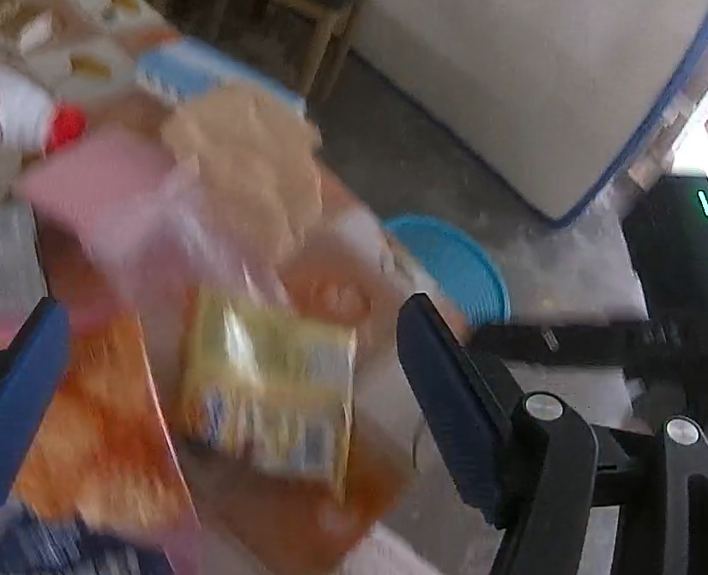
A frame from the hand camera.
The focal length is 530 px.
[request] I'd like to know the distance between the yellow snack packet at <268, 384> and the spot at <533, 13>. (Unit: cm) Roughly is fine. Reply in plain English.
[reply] The estimated distance from the spot at <533, 13> to the yellow snack packet at <268, 384> is 125 cm.
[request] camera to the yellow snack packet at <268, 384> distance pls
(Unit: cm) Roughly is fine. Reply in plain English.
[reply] The range from the camera to the yellow snack packet at <268, 384> is 27 cm.
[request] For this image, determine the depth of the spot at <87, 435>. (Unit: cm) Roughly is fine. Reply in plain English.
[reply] The spot at <87, 435> appears at a camera distance of 20 cm.
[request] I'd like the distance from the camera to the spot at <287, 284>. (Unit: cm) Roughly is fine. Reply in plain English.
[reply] The depth of the spot at <287, 284> is 34 cm.
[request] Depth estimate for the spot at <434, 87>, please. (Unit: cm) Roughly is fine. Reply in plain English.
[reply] Along the camera's viewing axis, the spot at <434, 87> is 143 cm out.
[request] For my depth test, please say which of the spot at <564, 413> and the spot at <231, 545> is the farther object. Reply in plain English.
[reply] When the spot at <564, 413> and the spot at <231, 545> are compared by camera distance, the farther is the spot at <231, 545>.
